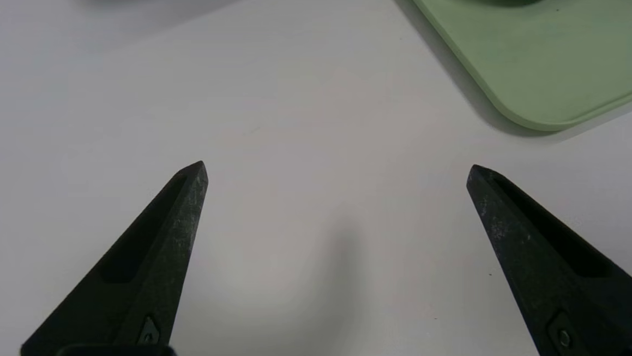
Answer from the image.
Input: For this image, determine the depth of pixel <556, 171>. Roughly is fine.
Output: Maybe 21 centimeters.
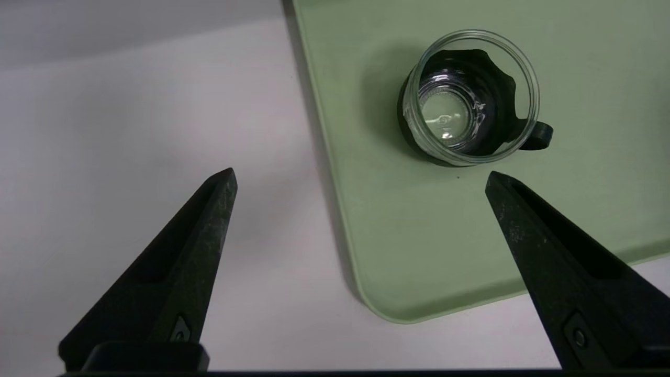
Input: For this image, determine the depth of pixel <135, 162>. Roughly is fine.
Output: Maybe 22 centimeters.
